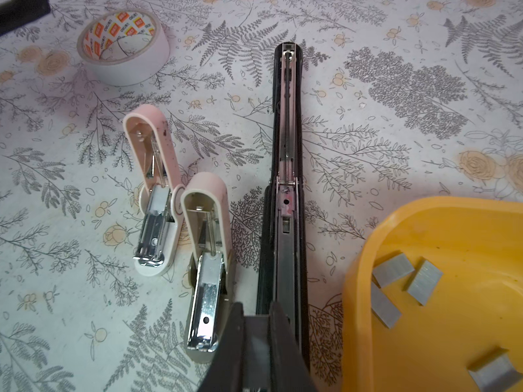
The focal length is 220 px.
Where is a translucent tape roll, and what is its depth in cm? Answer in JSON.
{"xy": [123, 48], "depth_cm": 26.7}
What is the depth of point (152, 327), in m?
0.153
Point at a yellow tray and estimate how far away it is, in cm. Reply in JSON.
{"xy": [500, 247], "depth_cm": 14.3}
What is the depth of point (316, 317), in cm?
15.1
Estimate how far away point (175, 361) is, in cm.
14.5
